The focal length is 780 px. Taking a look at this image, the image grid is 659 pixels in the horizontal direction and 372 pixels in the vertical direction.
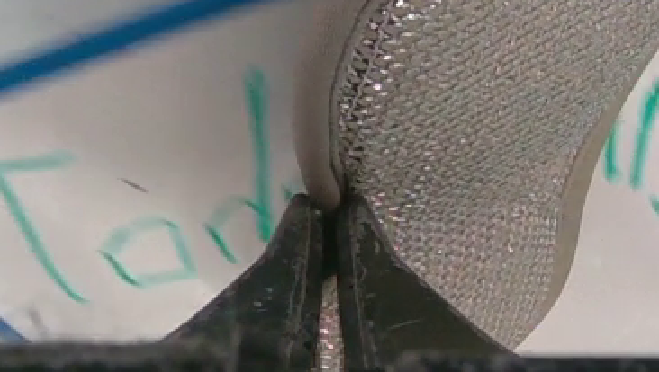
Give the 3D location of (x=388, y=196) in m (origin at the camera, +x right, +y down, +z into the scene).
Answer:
(0.010, 0.002, 0.133)

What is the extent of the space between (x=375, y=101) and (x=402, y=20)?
0.046ft

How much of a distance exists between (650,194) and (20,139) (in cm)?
16.1

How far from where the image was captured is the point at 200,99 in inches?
6.98

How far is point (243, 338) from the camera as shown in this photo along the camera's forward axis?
0.084 m

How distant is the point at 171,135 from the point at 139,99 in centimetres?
1.3

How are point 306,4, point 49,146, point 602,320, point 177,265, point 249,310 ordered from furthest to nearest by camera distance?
point 602,320 → point 177,265 → point 49,146 → point 306,4 → point 249,310

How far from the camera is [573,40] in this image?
12.3 cm

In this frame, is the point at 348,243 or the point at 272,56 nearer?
the point at 348,243

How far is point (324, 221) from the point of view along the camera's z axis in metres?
0.134

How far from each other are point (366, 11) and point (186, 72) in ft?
0.236

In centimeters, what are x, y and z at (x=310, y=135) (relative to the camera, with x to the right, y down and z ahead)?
(-0.3, -0.8, 12.5)

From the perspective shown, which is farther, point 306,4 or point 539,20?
point 306,4

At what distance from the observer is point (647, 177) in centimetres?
20.1

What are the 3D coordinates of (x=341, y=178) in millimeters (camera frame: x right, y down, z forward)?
(2, -1, 128)

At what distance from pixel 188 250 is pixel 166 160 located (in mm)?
34

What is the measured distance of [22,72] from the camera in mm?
172

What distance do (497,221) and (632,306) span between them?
119 millimetres

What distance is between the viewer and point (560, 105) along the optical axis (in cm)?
13.2

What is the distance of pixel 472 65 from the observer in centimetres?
11.9

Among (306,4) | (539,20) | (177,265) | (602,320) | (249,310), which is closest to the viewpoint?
(249,310)

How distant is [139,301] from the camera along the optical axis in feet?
0.756

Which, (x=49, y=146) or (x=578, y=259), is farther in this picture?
(x=578, y=259)
